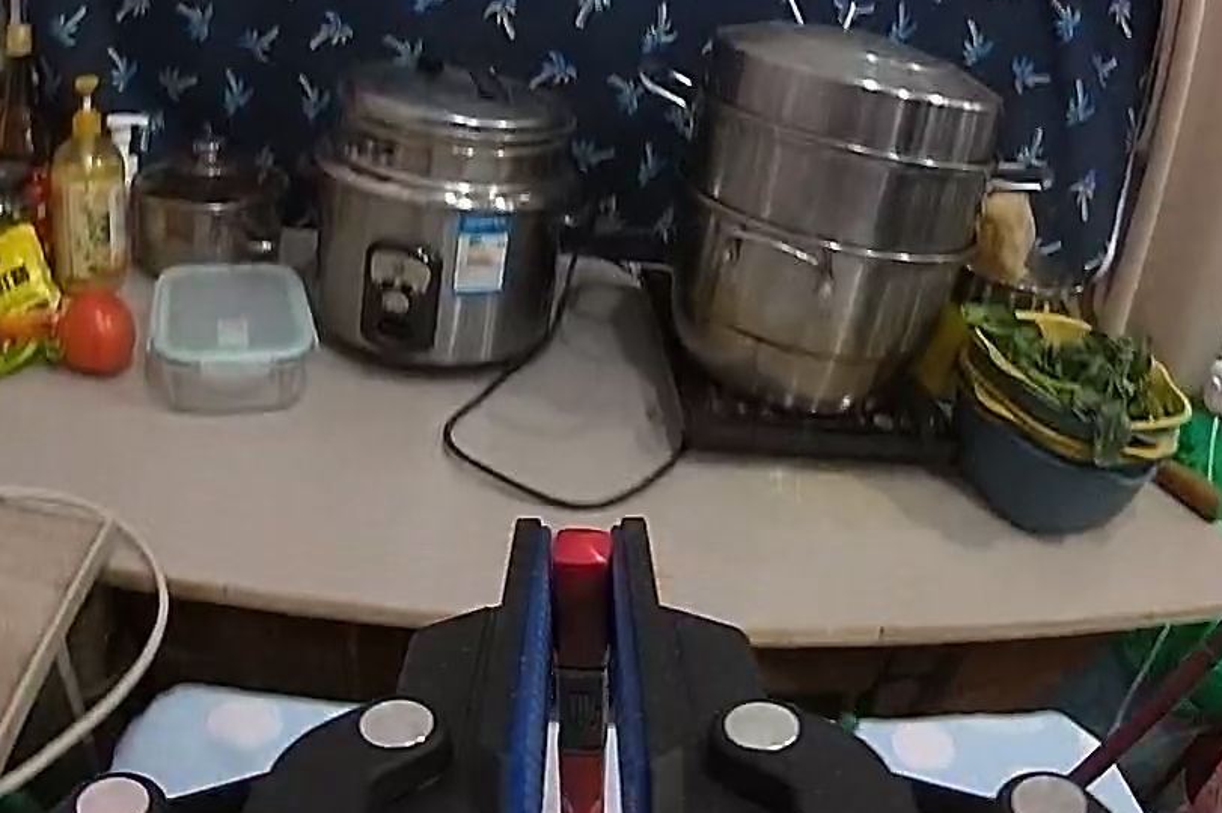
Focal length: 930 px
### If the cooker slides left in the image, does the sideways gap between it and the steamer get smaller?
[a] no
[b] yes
a

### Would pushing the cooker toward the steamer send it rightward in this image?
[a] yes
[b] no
a

